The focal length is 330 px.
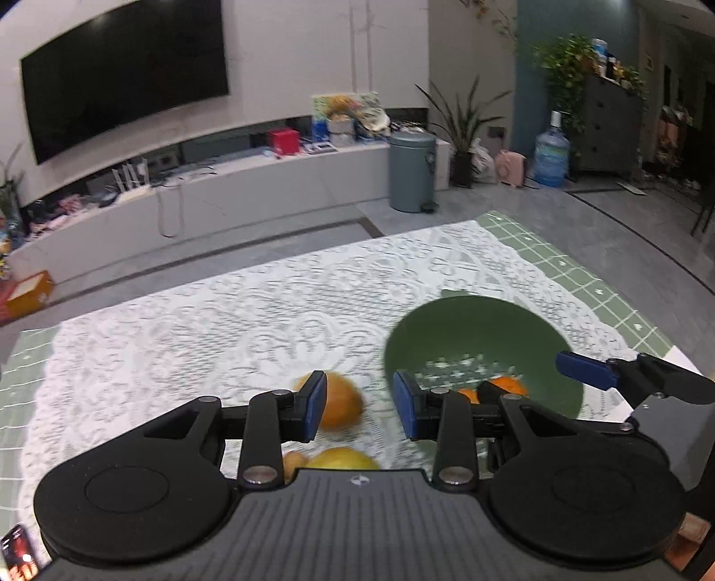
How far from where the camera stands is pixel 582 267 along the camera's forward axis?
54.6 centimetres

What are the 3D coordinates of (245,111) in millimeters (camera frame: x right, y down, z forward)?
(-618, -1020, 1529)

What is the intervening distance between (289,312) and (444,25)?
2.13m

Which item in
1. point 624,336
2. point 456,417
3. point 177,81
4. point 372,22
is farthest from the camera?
point 372,22

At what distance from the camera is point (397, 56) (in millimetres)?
1598

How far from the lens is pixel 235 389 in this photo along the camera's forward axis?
14.49 inches

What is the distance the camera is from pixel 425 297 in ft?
1.60

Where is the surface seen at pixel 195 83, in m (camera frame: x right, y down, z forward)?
(-0.821, -1.083, 1.268)

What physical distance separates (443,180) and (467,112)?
1.549ft

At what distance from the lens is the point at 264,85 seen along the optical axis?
1477 millimetres

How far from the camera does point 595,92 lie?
1.78 meters

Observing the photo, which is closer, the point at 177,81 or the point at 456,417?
the point at 456,417

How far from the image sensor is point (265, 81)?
1463mm

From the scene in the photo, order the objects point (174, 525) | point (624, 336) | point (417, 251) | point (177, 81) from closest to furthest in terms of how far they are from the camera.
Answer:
point (174, 525) < point (624, 336) < point (417, 251) < point (177, 81)

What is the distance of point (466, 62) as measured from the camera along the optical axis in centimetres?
171.5

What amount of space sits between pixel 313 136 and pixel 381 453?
181.8 cm

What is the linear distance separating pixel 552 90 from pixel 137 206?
116.82 inches

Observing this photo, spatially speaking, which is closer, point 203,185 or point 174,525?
point 174,525

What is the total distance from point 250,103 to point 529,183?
6.381 feet

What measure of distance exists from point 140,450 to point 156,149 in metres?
1.94

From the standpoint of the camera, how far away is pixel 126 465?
0.05 meters

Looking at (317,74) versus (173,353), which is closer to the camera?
(173,353)

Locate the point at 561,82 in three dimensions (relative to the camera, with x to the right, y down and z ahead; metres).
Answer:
(1.562, -1.674, 1.821)
